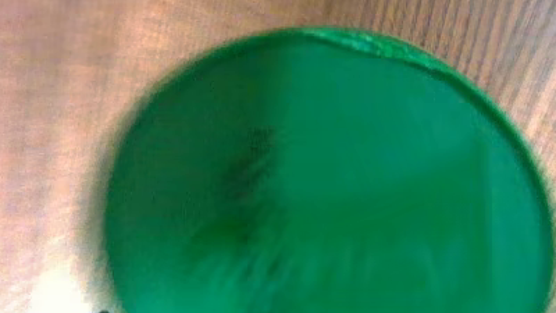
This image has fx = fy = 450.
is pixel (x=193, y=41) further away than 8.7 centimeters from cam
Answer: yes
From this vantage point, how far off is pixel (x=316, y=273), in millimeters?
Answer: Depth: 158 millimeters.
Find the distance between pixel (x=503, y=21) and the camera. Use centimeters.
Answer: It's about 12.9 centimeters away.
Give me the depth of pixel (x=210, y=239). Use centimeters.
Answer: Estimated at 16.5 centimeters.
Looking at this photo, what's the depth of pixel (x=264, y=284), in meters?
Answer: Roughly 0.164 meters.
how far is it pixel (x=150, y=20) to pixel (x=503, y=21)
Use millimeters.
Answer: Best guess: 112 millimeters.
